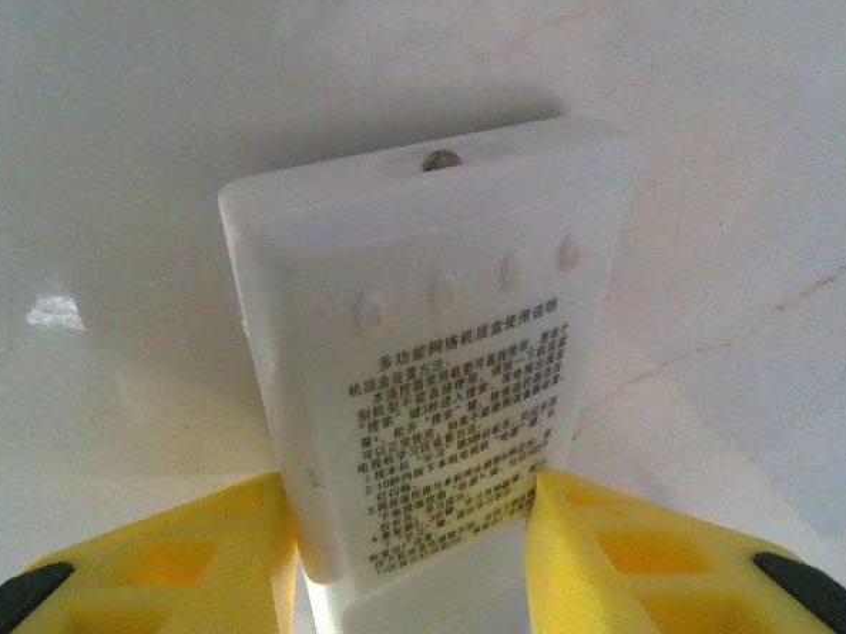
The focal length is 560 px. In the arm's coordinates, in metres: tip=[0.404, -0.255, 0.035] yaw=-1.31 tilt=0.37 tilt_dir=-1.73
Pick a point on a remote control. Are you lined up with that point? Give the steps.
Remote control: at (429, 307)
Going straight down, the gripper lands at: (410, 499)
Offset right in the image ~ 0.002 m
Offset up in the image ~ 0.042 m
Image right, in the arm's axes = (cos(yaw), sin(yaw)) = (cos(-1.31), sin(-1.31)) = (0.258, -0.966)
Image up, in the arm's axes = (-sin(yaw), cos(yaw)) = (0.966, 0.258)
Move = offset right * image right + offset up * image up = 0.002 * (0.258, -0.966) + 0.042 * (0.966, 0.258) = (0.041, 0.009) m
New position = tip + move = (0.404, -0.255) + (0.041, 0.009) = (0.445, -0.246) m
Length of the move = sqrt(0.041**2 + 0.009**2) = 0.042 m
Lined up (within 0.02 m)? 0.042 >= 0.02, so no
